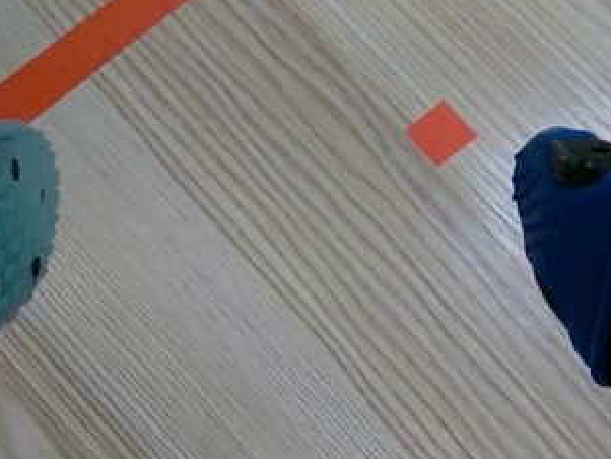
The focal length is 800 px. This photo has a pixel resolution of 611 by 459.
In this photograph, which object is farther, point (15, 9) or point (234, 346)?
point (15, 9)

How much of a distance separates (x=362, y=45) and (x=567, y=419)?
158 mm

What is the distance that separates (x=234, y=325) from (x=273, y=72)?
0.097 meters

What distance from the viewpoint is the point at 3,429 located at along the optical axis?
11.38 inches

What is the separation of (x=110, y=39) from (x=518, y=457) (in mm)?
217

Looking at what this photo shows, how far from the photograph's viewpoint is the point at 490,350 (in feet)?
0.947

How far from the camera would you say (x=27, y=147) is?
11.6 centimetres

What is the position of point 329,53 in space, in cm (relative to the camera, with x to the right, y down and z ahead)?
(1.0, -6.9, 30.7)

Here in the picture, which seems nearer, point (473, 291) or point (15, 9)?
point (473, 291)

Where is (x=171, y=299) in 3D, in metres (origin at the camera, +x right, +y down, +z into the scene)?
(-0.048, 0.024, 0.294)

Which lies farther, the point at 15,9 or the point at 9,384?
the point at 15,9

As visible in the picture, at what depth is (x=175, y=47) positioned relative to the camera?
1.014ft

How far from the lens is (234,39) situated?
0.309 meters

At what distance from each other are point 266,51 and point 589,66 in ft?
0.420

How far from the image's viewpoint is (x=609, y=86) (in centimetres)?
30.2

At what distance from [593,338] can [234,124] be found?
21.3cm

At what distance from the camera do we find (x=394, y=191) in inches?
11.75

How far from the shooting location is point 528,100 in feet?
0.992

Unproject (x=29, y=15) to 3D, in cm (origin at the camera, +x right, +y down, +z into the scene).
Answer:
(-10.9, -8.5, 31.3)

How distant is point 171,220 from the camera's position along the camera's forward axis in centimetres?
29.9

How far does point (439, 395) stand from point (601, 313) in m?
0.187
